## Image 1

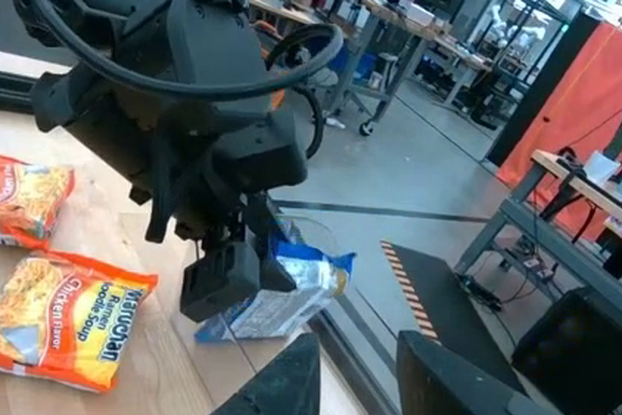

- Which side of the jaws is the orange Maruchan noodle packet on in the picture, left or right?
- left
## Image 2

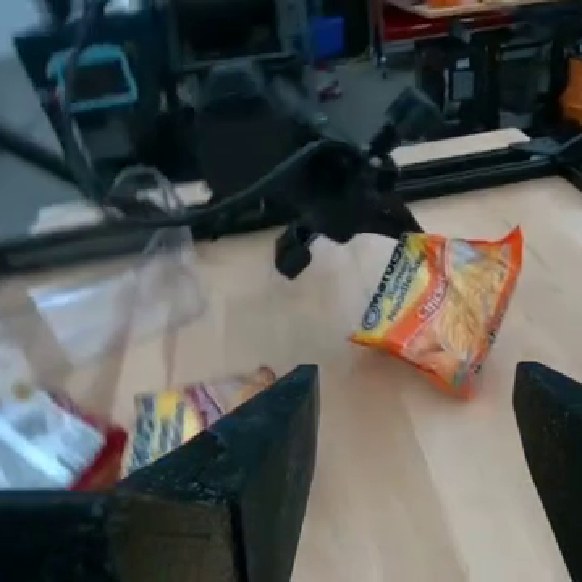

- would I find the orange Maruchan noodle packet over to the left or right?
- right
